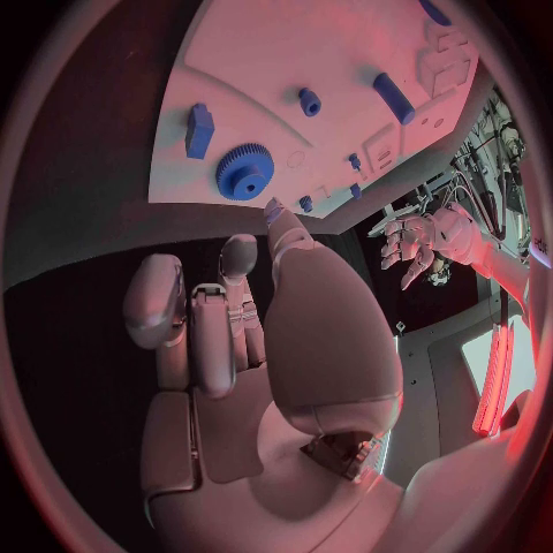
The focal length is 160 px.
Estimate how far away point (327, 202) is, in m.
0.316
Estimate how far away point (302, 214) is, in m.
0.333
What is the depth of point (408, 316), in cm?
216.2
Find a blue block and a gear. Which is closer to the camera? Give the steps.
Blue block: at (199, 129), depth ~ 6.7 cm
Gear: at (243, 172), depth ~ 12.4 cm
Depths: 6.7 < 12.4
Closer: blue block
